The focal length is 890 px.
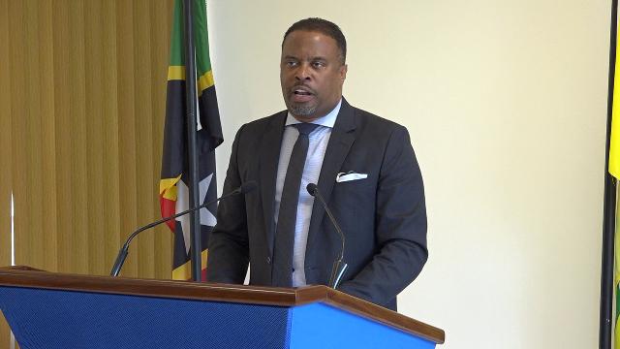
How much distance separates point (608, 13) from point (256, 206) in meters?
2.19

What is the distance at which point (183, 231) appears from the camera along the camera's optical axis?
177 inches

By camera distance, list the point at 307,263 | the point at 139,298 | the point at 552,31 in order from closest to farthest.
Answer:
the point at 139,298 → the point at 307,263 → the point at 552,31

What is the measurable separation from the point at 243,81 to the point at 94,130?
86 centimetres

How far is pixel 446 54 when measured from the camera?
4359mm

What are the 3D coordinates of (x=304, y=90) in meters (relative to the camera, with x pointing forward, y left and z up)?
(2.54, 0.02, 0.24)

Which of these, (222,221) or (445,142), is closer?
(222,221)

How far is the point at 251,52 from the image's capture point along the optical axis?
496 centimetres

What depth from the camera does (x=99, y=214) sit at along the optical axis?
4.75 m

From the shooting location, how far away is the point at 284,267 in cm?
252

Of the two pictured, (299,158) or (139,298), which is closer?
(139,298)

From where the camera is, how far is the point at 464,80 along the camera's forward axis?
4312 millimetres

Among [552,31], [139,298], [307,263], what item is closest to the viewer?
[139,298]

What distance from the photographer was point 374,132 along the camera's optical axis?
2619 millimetres

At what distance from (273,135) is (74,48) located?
91.2 inches

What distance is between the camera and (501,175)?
13.9 feet

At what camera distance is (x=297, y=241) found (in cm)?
254

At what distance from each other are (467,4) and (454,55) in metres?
0.25

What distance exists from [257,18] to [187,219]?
1216 mm

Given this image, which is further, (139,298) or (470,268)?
(470,268)

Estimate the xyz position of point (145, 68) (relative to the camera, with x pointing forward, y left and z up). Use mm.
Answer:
(4832, 890, 575)

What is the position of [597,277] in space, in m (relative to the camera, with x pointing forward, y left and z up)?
(4.04, -1.30, -0.47)

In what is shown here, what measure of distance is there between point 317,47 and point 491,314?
218cm
